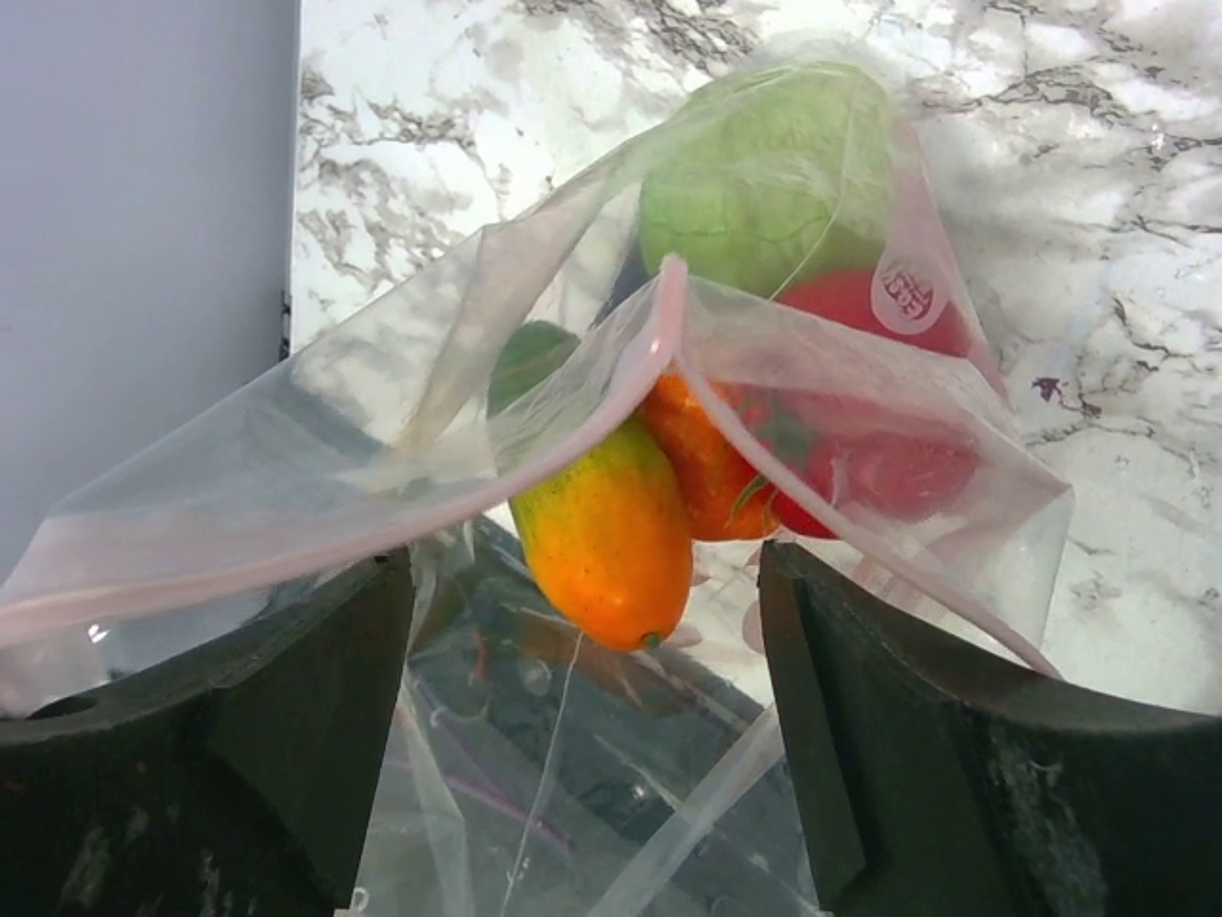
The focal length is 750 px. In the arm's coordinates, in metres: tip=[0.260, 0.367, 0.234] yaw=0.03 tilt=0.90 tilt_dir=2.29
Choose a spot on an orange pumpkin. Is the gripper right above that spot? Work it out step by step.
Orange pumpkin: at (728, 505)
Going straight down, the gripper lands at: (927, 415)
Offset right in the picture ≈ -0.032 m
Offset up in the picture ≈ -0.019 m
Picture right, in the arm's axes = (cos(yaw), sin(yaw)) = (cos(0.03), sin(0.03)) = (1.000, 0.030)
Picture up, in the arm's axes = (-sin(yaw), cos(yaw)) = (-0.030, 1.000)
Move = offset right × picture right + offset up × picture up = -0.032 × (1.000, 0.030) + (-0.019) × (-0.030, 1.000) = (-0.031, -0.020) m
Target = tip + move = (0.260, 0.367) + (-0.031, -0.020) = (0.229, 0.347) m
Length of the move = √((-0.031)² + (-0.020)²) = 0.037 m
Lined up (within 0.02 m)? 0.037 ≥ 0.02, so no
